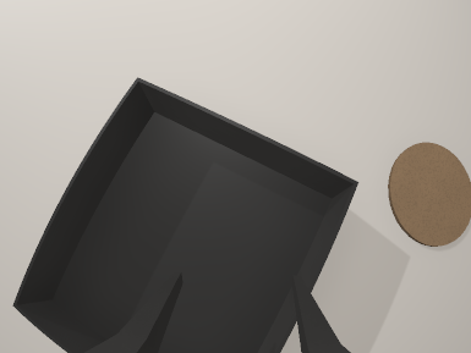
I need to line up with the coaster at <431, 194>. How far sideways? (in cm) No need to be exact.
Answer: right by 15
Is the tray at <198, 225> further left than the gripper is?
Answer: Yes
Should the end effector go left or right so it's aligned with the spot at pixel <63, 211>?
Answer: left
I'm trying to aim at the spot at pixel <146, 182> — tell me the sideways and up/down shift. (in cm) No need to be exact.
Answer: left by 7 / up by 2
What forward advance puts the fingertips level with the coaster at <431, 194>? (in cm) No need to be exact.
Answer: 10
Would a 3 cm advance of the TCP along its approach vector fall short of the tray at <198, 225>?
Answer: Yes
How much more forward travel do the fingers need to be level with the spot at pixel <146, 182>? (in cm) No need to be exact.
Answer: 9
